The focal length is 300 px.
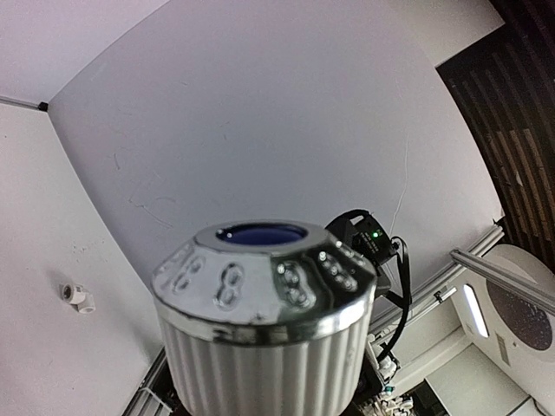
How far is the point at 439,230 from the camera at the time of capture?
0.709 meters

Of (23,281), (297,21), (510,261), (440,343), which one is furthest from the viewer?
(440,343)

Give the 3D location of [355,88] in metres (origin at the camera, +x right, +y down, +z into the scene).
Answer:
(0.212, -0.281, 0.671)

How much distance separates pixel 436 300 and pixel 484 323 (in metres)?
2.044

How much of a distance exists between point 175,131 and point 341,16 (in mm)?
522

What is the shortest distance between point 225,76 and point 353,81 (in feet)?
1.040

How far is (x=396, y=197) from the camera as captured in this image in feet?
2.300

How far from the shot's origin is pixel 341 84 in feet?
2.203

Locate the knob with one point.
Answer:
(260,286)

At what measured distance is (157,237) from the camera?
720 millimetres

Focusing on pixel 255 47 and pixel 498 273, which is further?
pixel 255 47

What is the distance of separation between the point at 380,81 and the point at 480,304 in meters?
3.913

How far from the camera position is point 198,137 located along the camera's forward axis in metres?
0.696

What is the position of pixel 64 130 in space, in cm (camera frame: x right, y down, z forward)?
(-58.7, -20.6, 68.7)

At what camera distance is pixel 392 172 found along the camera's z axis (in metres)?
0.694

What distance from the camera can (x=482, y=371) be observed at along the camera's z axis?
3.656m

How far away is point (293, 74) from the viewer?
0.673 meters

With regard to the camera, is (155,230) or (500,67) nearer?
(155,230)
